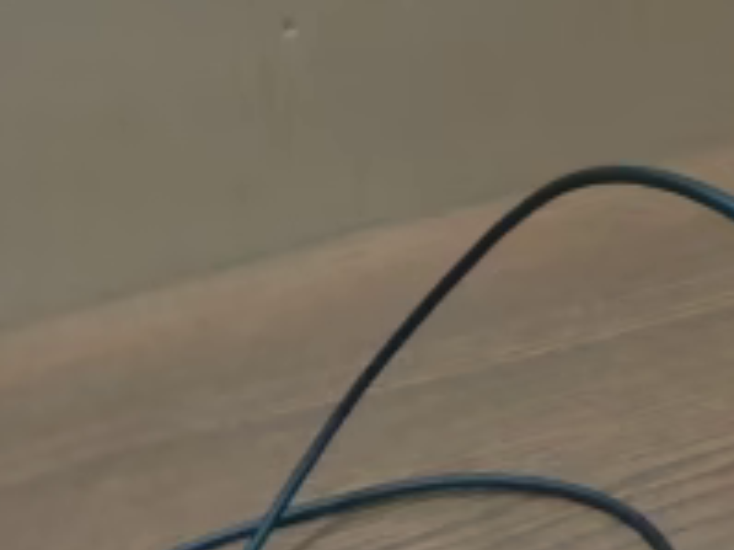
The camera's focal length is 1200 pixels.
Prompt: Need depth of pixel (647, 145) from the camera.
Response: Approximately 63.3 cm

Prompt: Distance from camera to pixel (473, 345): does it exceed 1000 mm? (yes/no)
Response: No

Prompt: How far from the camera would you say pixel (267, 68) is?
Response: Approximately 60.2 cm

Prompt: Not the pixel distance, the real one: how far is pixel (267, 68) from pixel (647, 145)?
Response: Approximately 20.5 cm

